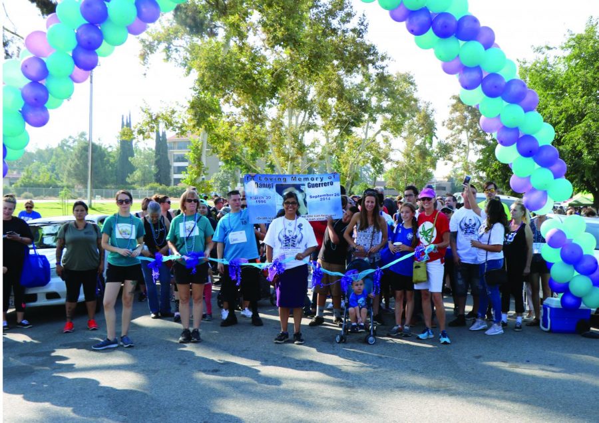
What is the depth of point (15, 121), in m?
6.266
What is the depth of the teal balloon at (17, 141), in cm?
644.1
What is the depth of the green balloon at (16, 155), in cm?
644.9
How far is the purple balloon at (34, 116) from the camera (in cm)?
644.9
